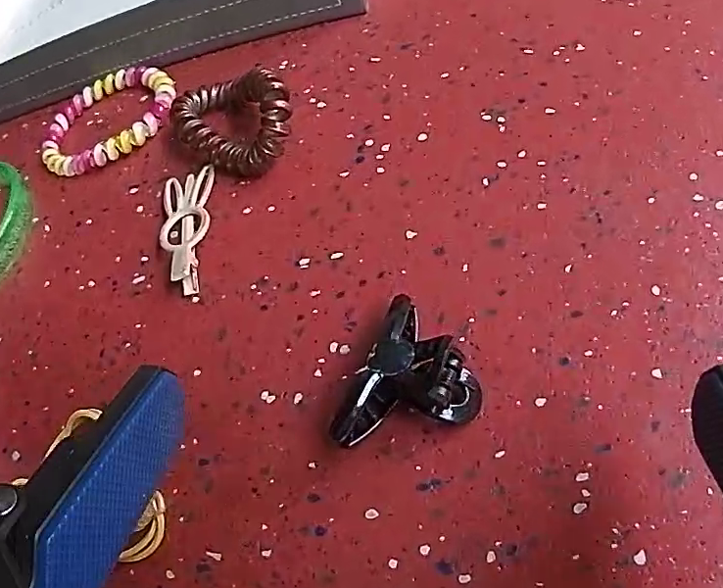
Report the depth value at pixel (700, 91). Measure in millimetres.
Looks like 175 millimetres.
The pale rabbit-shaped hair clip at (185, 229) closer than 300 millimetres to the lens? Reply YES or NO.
YES
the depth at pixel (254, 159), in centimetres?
Around 20 centimetres.
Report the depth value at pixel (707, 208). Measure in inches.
Close to 6 inches.
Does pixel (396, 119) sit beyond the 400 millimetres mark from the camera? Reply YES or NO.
NO
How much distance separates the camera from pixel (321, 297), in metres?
The depth is 0.18 metres.
